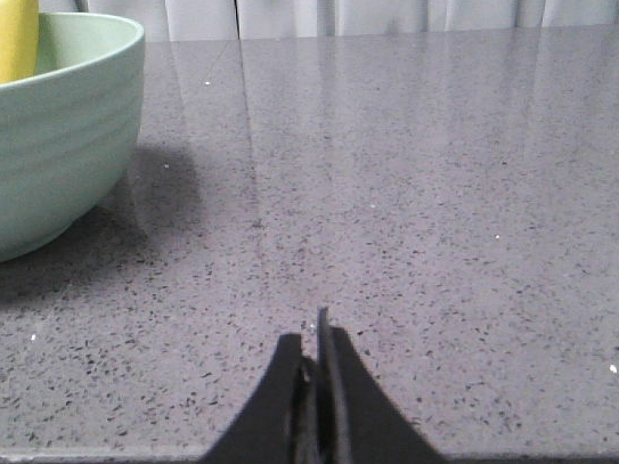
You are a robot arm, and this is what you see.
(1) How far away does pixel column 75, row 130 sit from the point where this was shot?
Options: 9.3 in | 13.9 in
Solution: 9.3 in
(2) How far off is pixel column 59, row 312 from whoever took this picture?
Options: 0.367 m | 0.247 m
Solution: 0.247 m
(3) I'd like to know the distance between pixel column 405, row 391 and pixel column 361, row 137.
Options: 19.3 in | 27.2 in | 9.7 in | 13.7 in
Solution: 9.7 in
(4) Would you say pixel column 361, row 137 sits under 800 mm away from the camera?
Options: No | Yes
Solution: Yes
